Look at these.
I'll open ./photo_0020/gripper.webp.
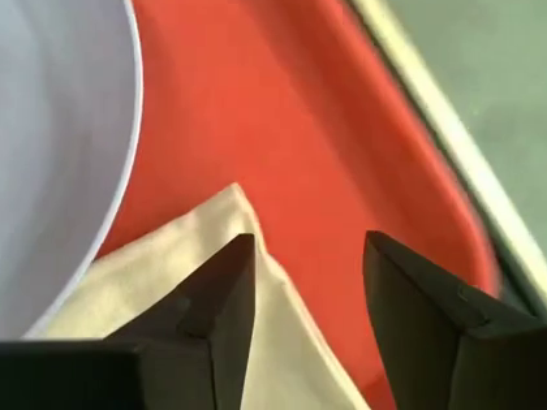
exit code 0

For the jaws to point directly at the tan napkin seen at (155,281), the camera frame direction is down.
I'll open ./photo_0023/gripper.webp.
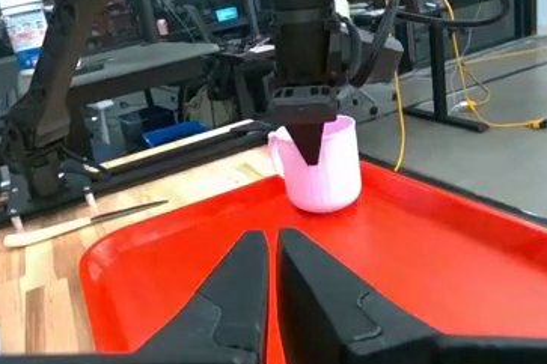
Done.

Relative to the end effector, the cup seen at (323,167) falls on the right.
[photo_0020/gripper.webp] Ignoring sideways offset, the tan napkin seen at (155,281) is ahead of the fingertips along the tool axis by 50 mm.
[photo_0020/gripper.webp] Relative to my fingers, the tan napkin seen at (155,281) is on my left.
